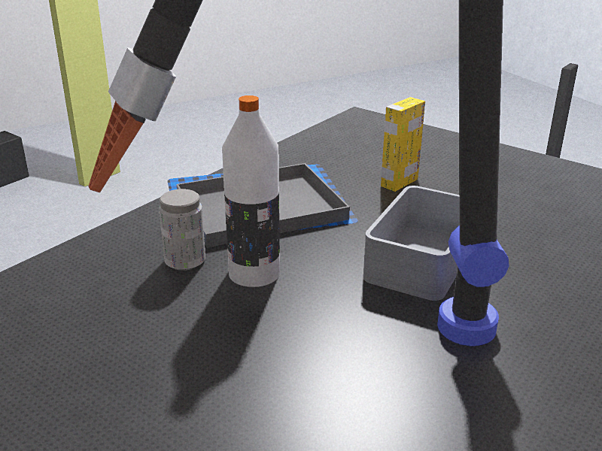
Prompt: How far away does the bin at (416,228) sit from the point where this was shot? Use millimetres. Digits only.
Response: 1327

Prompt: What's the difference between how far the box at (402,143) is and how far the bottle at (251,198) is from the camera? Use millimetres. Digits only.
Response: 352

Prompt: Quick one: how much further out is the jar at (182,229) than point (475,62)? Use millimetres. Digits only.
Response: 322

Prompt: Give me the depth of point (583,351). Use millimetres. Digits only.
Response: 1015

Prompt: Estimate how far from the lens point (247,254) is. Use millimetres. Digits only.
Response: 1127

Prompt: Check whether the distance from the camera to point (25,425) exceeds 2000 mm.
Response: no

